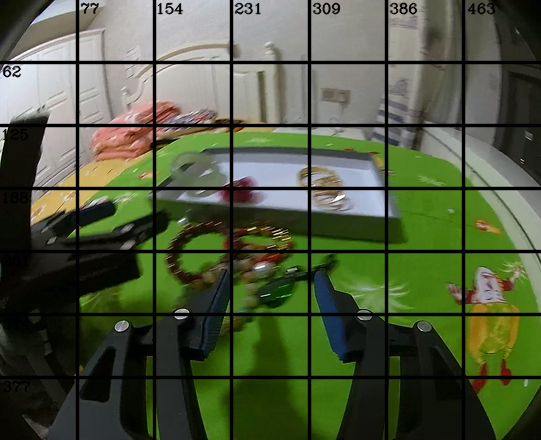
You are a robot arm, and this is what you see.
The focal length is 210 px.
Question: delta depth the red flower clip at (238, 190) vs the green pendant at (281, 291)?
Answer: 0.083 meters

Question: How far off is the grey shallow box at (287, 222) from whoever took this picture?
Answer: 0.201 meters

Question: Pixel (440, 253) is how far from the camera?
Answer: 0.169 meters

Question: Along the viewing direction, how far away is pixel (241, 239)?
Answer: 0.209 meters

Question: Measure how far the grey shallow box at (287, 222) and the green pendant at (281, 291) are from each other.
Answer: 0.070 meters

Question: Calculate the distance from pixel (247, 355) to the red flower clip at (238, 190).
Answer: 0.177 meters

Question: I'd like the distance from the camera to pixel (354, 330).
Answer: 0.064 meters

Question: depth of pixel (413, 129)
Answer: 0.588 meters

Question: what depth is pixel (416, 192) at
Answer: 0.262 meters

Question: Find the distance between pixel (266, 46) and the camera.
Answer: 0.925 meters

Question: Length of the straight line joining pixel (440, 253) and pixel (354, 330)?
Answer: 0.183 meters

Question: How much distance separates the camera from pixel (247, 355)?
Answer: 0.120 meters

